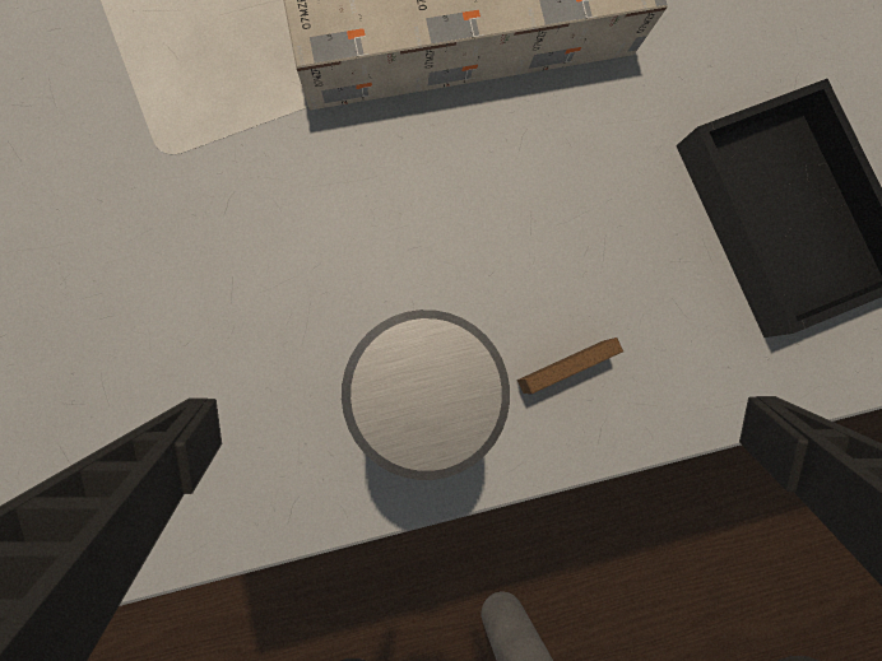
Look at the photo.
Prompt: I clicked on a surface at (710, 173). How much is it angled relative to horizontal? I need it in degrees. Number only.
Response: 89

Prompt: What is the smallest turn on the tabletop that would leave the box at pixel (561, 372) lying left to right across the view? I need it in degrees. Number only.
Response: 24

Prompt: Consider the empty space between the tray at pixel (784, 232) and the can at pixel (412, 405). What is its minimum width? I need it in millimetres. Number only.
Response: 177

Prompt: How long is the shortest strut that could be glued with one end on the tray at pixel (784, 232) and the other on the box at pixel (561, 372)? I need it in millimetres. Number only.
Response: 94

